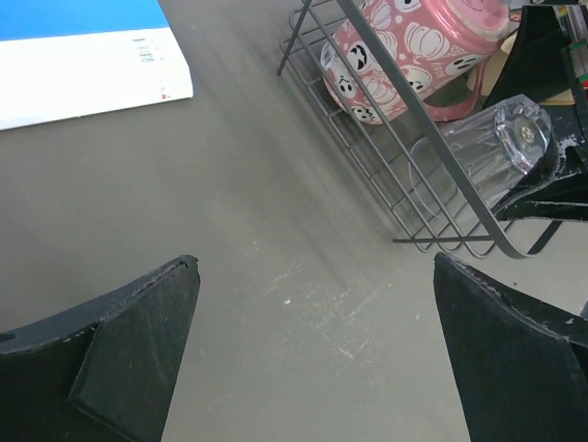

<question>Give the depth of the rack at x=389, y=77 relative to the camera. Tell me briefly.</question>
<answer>It's about 24.4 cm away.</answer>
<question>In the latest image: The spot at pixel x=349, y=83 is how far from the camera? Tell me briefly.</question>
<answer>Around 30.0 cm.</answer>
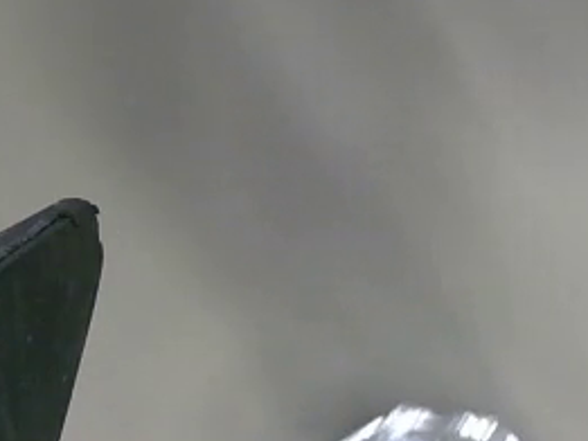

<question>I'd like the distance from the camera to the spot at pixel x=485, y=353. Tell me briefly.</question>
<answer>Estimated at 23.2 cm.</answer>
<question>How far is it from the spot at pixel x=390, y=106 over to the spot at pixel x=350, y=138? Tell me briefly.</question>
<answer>Straight line: 1.3 cm.</answer>
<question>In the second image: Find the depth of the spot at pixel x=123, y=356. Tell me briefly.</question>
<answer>That's 26.0 cm.</answer>
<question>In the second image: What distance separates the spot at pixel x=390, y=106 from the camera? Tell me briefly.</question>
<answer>20.5 cm.</answer>
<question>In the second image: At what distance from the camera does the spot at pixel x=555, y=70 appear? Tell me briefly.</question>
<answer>Close to 19.2 cm.</answer>
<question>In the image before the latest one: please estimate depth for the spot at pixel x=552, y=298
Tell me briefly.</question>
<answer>About 41.5 cm.</answer>
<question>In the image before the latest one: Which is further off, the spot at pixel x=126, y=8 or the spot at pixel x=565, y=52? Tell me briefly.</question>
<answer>The spot at pixel x=126, y=8 is farther.</answer>
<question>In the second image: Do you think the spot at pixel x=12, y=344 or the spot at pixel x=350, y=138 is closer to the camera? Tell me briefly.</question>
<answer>The spot at pixel x=12, y=344 is closest.</answer>
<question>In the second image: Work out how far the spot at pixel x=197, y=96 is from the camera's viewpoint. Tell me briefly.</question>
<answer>Roughly 21.5 cm.</answer>
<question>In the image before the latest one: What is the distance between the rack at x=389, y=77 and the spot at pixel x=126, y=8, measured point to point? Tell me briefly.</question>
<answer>It's about 19.2 cm.</answer>
